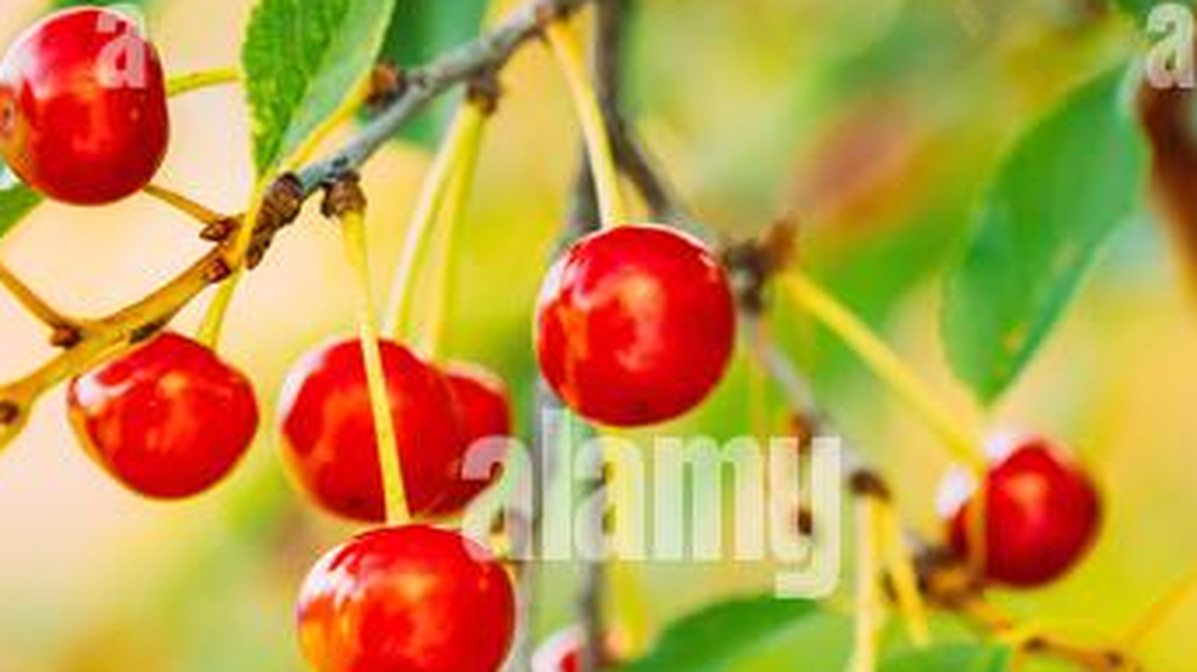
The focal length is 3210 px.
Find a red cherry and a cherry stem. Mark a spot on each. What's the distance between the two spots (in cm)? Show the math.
Red cherry: at (407, 621), depth ≈ 27.5 cm
Cherry stem: at (376, 369), depth ≈ 27.9 cm
Difference in the image plane ≈ 2.2 cm
Depth difference = 27.9 - 27.5 = 0.4 cm
Straight-line distance = √(difference in the image plane² + depth difference²) = √(2.2² + 0.4²) = 2.2 cm
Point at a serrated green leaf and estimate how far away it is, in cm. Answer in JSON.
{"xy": [1041, 232], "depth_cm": 36.6}
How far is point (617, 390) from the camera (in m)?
0.285
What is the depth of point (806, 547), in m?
0.387
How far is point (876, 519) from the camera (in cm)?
33.9
